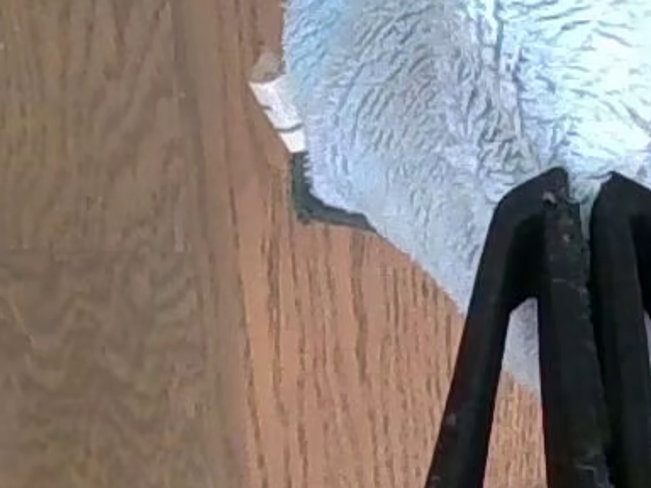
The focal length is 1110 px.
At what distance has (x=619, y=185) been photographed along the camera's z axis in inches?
4.67

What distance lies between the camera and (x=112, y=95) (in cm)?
48.4

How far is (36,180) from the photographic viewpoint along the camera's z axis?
50.5cm

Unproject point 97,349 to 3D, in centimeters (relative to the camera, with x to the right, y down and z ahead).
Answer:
(-10.4, 5.0, 53.6)

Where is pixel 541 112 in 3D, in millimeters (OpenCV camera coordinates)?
(25, -15, 122)

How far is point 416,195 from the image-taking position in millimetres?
151

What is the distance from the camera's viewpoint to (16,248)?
51.9 centimetres

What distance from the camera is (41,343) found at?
538mm

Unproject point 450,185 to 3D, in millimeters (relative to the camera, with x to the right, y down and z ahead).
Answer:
(17, -8, 145)

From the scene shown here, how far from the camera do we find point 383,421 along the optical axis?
1.745 ft

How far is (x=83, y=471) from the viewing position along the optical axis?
0.566 metres

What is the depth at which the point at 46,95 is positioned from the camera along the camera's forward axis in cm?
48.7
